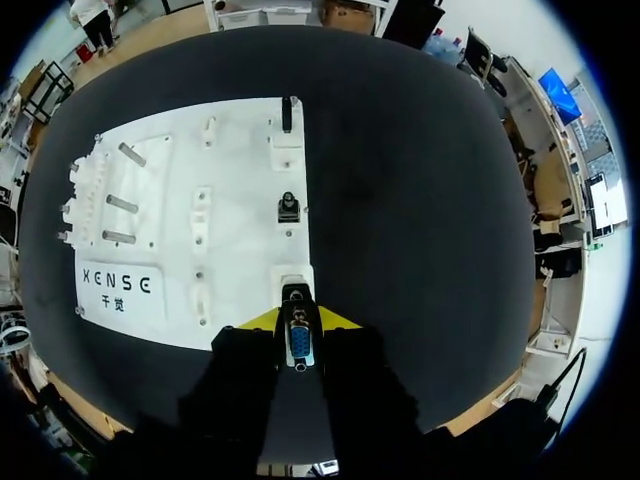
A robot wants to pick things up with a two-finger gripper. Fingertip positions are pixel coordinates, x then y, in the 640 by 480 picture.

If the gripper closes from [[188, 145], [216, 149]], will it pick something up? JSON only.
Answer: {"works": false, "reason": "misses"}

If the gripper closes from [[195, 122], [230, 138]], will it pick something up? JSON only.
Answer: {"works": true}

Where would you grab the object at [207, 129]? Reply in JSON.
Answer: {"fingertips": [[198, 127], [225, 133]]}

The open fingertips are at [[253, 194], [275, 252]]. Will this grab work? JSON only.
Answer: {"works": false, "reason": "slips"}

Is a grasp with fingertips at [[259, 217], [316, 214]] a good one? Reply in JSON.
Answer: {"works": true}

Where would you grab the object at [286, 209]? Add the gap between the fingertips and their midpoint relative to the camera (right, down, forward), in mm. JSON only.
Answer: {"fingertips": [[265, 212], [311, 213]], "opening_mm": 38, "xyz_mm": [-17, -17, 175]}

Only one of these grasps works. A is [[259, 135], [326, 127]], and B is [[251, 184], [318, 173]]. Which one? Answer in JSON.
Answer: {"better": "A", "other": "misses"}

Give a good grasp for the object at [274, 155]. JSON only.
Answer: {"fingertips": [[259, 126], [325, 128]]}

